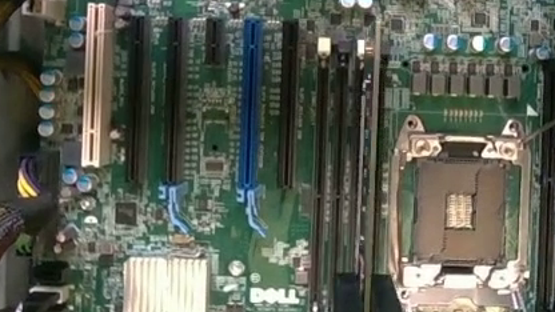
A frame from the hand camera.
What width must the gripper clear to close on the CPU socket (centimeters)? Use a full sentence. To fit around the CPU socket, the fingers should spread 7.7 cm.
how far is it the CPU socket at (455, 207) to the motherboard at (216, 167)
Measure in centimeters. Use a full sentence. As the crow flies, the CPU socket to the motherboard is 13.3 cm.
